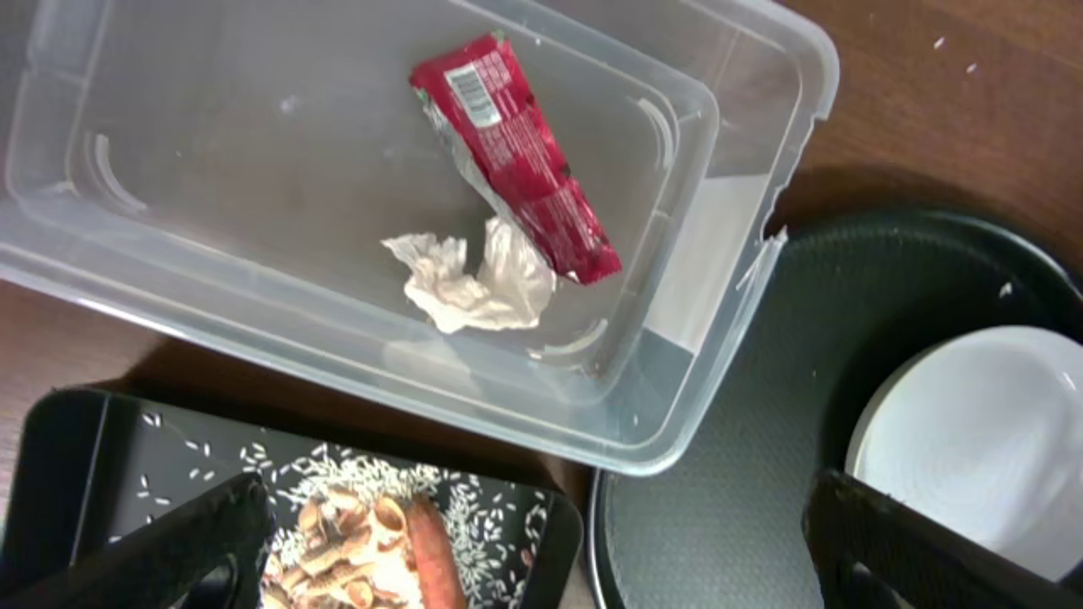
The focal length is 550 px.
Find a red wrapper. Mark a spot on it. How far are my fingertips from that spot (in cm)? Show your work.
Where the fingertips would meet: pixel (537, 500), depth ≈ 9.5 cm
Red wrapper: pixel (515, 161), depth ≈ 26.7 cm
Ahead = object depth - fingertip depth = 26.7 - 9.5 = 17.2 cm
Right of the fingertips ≈ -1.2 cm
Down from the fingertips ≈ -10.4 cm
Distance = sqrt(ahead^2 + right^2 + down^2) = sqrt(17.2^2 + (-1.2)^2 + (-10.4)^2) = 20.1 cm
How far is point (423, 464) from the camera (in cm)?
30.3
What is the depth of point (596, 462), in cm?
21.9
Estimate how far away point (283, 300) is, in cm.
28.4
